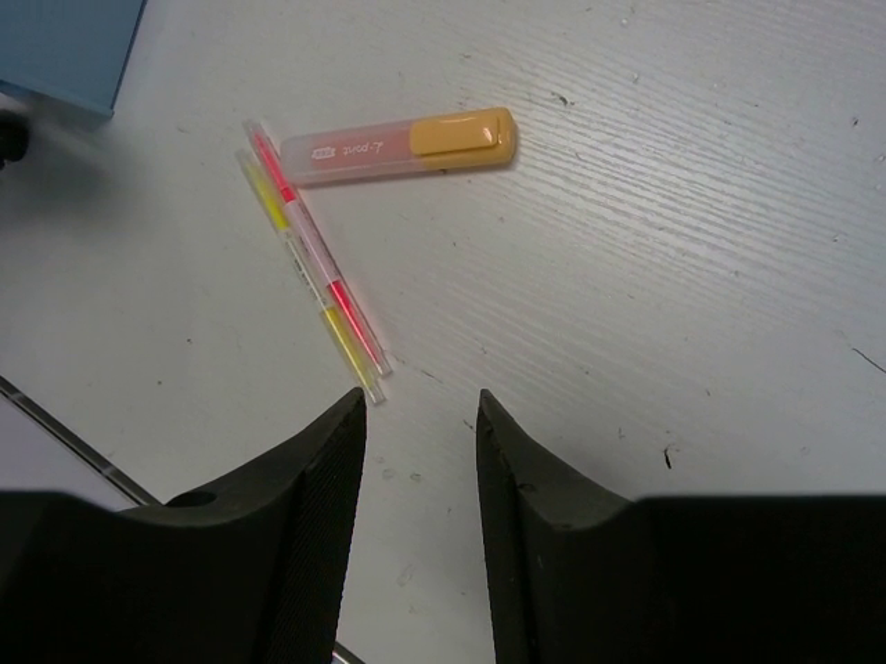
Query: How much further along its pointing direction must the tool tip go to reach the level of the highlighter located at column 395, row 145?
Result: 145 mm
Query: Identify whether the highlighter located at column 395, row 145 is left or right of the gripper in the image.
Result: left
